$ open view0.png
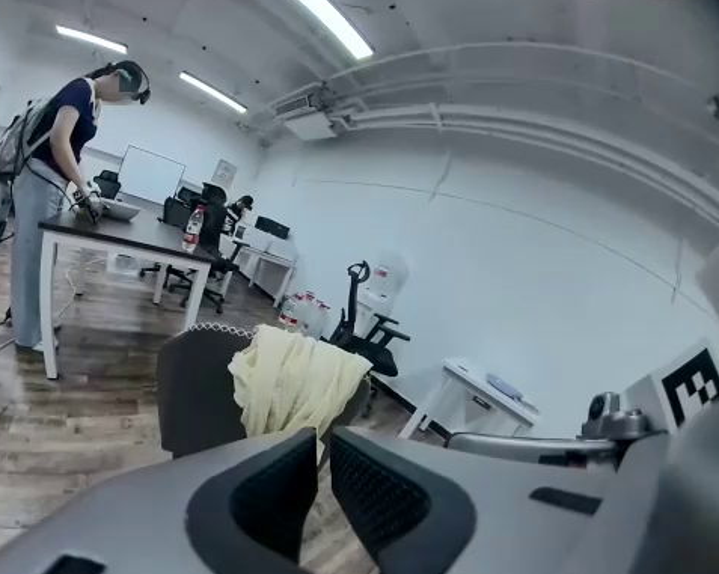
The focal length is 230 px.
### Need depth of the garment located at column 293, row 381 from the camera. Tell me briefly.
It's roughly 0.24 m from the lens.

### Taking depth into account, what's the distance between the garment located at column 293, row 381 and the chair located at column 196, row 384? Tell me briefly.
roughly 0.17 m

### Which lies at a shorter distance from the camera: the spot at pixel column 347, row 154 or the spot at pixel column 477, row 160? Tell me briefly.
Looks like the spot at pixel column 477, row 160.

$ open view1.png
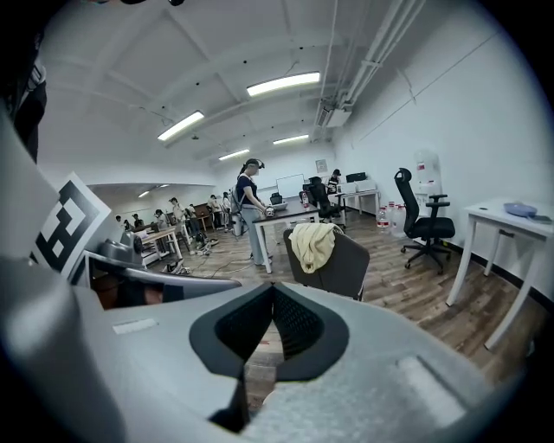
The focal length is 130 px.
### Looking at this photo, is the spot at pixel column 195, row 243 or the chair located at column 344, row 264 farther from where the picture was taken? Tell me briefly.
That's the spot at pixel column 195, row 243.

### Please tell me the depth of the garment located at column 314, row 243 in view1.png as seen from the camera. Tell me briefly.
Somewhere near 0.45 m.

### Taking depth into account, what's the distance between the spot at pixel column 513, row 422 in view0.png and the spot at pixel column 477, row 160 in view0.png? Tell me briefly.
2.47 m

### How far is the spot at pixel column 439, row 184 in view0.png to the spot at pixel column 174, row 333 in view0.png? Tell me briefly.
About 2.85 m apart.

